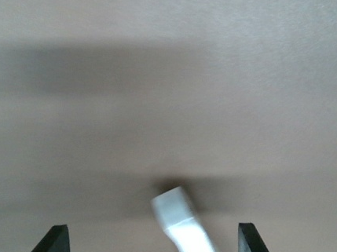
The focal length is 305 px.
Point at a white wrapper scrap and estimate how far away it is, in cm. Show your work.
Location: (189, 243)
Edges: (174, 244), (203, 228)
Apparent size = √((203 − 174)² + (244 − 228)²) = 33 px
Actual size ≈ 2.2 cm
Depth = focal length × actual size ÷ apparent size = 305 × 2.2 ÷ 33 = 20.3 cm
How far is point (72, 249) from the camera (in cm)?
21.8
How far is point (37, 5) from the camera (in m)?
0.174
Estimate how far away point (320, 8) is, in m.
0.176
